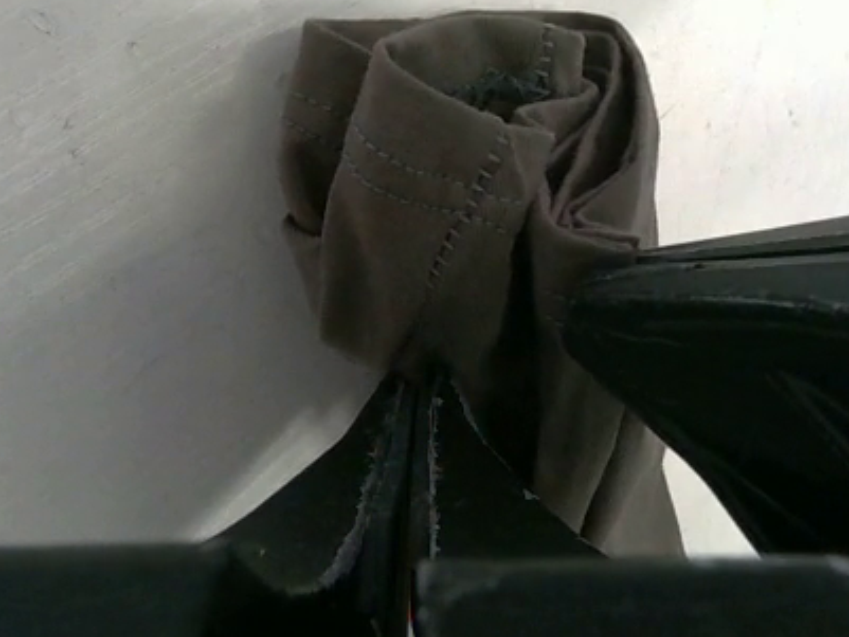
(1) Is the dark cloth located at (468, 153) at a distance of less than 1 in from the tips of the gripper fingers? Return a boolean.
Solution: False
